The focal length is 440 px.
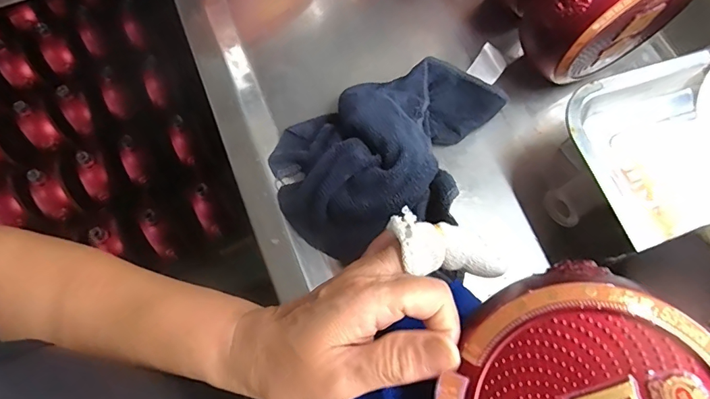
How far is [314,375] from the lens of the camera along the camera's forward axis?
20.6 cm

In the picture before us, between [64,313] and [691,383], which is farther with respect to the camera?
[64,313]

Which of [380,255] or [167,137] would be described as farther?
[167,137]

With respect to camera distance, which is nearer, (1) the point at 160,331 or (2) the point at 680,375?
(2) the point at 680,375

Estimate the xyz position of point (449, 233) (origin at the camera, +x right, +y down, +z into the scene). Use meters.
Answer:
(0.053, 0.019, 0.244)

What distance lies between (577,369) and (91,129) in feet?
3.14

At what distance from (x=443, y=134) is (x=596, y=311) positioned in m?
0.20

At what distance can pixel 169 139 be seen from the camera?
34.04 inches

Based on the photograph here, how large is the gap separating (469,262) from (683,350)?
100mm

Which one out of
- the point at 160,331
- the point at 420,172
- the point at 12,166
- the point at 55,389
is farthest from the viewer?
the point at 12,166

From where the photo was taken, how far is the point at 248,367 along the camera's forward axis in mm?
223

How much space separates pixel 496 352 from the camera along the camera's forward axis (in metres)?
0.21

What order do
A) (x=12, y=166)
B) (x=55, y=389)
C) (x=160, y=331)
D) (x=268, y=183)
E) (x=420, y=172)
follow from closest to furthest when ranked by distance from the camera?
(x=55, y=389) → (x=160, y=331) → (x=420, y=172) → (x=268, y=183) → (x=12, y=166)

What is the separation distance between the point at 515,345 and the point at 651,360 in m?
0.06

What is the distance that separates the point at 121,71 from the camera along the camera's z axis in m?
0.90

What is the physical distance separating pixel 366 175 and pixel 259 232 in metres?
0.09

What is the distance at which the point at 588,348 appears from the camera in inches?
8.00

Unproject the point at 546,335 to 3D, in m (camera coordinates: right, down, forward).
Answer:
(0.091, 0.064, 0.209)

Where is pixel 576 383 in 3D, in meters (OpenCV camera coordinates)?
(0.101, 0.085, 0.202)

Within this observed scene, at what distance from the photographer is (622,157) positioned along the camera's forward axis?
32.2 centimetres

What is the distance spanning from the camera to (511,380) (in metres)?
0.21

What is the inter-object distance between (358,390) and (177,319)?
10.7 cm

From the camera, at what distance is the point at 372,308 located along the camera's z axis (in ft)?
0.70
